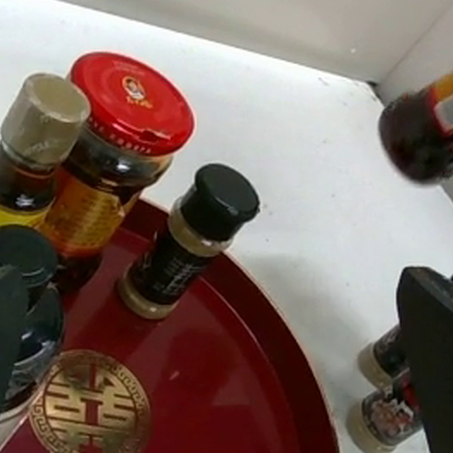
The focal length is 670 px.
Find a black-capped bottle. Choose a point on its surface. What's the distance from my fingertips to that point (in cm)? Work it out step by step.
Where the fingertips would meet: at (208, 282), depth ≈ 14.9 cm
Black-capped bottle: at (217, 205), depth ≈ 35.8 cm
Ahead = object depth - fingertip depth = 35.8 - 14.9 = 20.9 cm
Right of the fingertips ≈ -0.2 cm
Down from the fingertips ≈ -1.8 cm
Distance = sqrt(ahead^2 + right^2 + down^2) = sqrt(20.9^2 + (-0.2)^2 + (-1.8)^2) = 21.0 cm
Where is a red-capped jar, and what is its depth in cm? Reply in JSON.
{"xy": [142, 119], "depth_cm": 31.5}
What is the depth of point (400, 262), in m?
0.648
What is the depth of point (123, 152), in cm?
31.2
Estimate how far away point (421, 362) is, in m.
0.131
